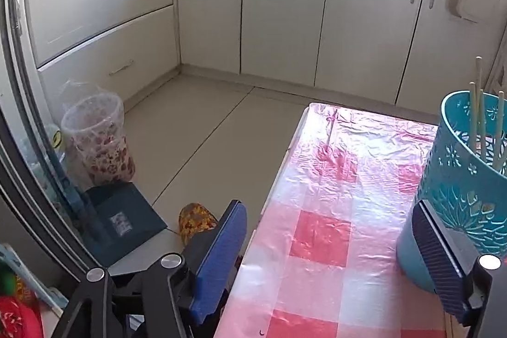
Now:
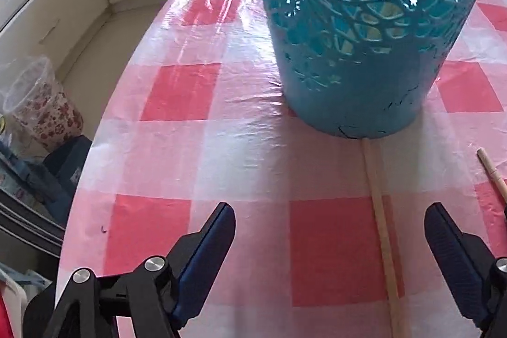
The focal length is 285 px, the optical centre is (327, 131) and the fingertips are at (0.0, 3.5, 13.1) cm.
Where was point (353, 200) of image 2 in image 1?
[435, 333]
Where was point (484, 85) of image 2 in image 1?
out of view
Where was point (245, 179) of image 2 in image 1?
[374, 317]
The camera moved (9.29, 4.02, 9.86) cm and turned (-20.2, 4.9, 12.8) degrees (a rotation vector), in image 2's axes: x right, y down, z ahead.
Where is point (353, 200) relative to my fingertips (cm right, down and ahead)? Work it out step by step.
Same point in image 1: (435, 333)
Lens distortion: too large to triangulate
Estimated depth ~ 15.1 cm
Right of the camera = (x - centre x) * depth / focal length = (353 - 327) * 15.1 / 285 = 1.4 cm
Down from the camera = (y - centre y) * depth / focal length = (200 - 131) * 15.1 / 285 = 3.7 cm
From the fingertips = (right, down, depth) - fingertips = (1.4, 3.7, 15.1) - (0.0, 3.5, 13.1) = (1.4, 0.2, 2.0) cm
If I closed now, would that point be between the fingertips? no
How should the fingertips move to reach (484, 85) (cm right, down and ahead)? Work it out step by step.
Same point in image 1: out of view, so can't triangulate
Estimated depth ~ 21.0 cm
Right of the camera ~ 13.1 cm
Down from the camera ~ -3.8 cm
From the fingertips = (right, down, depth) - fingertips = (13.1, -3.8, 21.0) - (0.0, 3.5, 13.1) = (13.1, -7.3, 7.9) cm
If I closed now, would that point be between the fingertips? no
